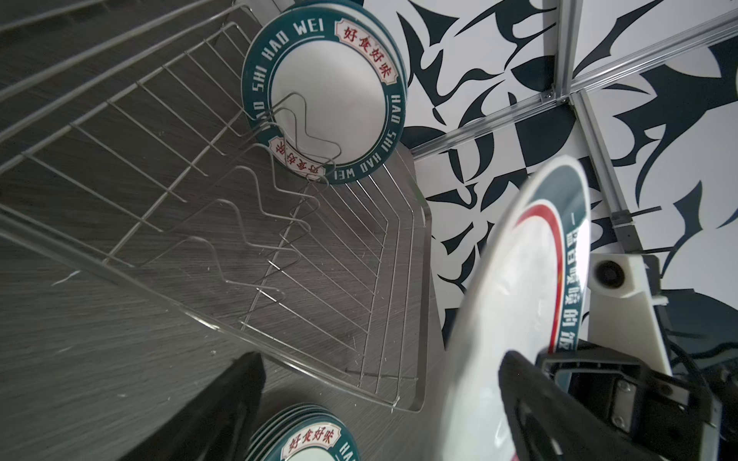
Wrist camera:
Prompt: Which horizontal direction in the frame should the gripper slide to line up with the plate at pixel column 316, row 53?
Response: left

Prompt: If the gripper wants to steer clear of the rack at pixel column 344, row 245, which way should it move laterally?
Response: right

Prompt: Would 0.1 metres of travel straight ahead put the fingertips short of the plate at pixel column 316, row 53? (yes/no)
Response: yes

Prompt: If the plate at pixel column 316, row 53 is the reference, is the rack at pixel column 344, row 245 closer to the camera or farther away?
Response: farther

